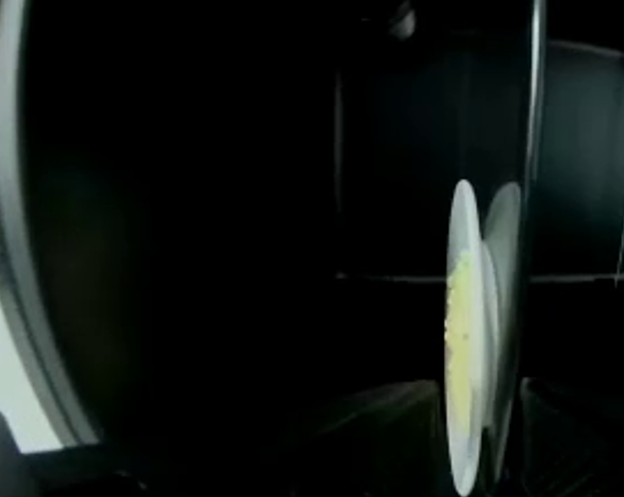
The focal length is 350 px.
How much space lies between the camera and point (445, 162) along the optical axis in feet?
1.057

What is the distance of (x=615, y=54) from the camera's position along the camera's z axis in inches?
9.27

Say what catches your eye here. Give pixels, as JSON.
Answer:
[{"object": "glass shelf", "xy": [539, 44]}]

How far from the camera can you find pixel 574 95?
10.63 inches

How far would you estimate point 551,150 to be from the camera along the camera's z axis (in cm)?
29.6

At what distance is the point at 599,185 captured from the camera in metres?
0.283
